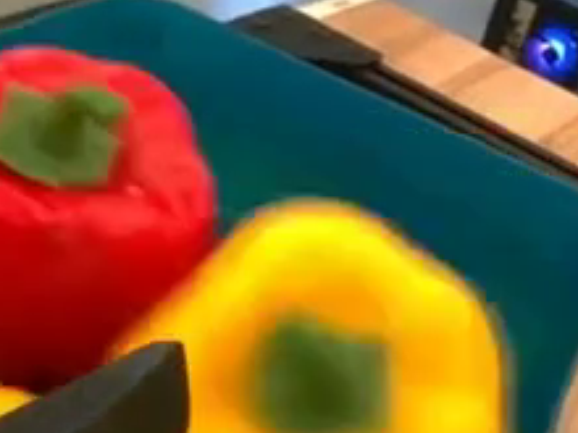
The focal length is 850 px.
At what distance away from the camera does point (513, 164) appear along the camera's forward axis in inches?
9.74

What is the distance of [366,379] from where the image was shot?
151mm

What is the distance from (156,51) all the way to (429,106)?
0.139m

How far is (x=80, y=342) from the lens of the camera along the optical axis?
17.1cm

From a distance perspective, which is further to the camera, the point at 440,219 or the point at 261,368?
the point at 440,219

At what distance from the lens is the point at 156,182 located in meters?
0.168

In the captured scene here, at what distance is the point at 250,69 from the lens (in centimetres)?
27.5

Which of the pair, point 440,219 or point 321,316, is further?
point 440,219

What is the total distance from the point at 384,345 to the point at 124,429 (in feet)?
0.247

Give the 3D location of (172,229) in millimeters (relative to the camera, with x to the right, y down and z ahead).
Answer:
(-21, 3, 166)

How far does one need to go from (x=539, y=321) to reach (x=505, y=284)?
0.058ft

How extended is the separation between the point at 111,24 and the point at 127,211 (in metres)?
0.138

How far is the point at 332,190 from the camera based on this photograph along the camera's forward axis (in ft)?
0.931

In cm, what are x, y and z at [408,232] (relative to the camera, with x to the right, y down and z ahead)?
(4.0, 0.5, 27.9)

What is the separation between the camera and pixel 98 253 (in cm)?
16.1

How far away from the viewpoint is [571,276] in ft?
0.810

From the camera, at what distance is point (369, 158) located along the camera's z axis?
27.1 cm

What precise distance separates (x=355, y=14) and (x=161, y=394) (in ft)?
1.355

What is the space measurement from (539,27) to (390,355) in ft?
5.714

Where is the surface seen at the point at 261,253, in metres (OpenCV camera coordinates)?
(-0.005, 0.007, 0.160)
